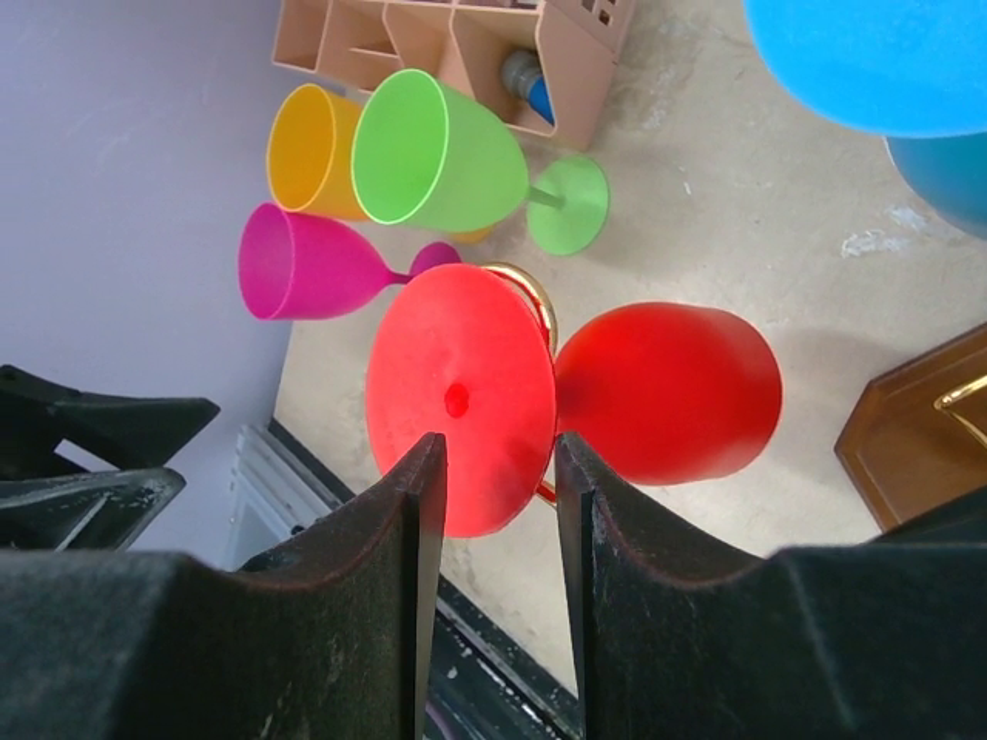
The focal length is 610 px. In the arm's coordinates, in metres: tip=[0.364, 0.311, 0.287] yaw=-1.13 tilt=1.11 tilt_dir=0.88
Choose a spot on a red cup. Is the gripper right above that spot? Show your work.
Red cup: pixel (670, 386)
Where the gripper would land: (512, 441)
Offset right in the image ≈ 0.004 m
Offset up in the image ≈ 0.016 m
Image right, in the arm's axes = (cos(yaw), sin(yaw)) = (cos(-1.13), sin(-1.13)) = (0.427, -0.904)
Image up, in the arm's axes = (-sin(yaw), cos(yaw)) = (0.904, 0.427)
Move = offset right × image right + offset up × image up = 0.004 × (0.427, -0.904) + 0.016 × (0.904, 0.427) = (0.016, 0.003) m
Target = tip + move = (0.364, 0.311) + (0.016, 0.003) = (0.380, 0.314) m
Length of the move = √(0.016² + 0.003²) = 0.016 m
Lined up (within 0.02 m)? 0.016 < 0.02, so yes
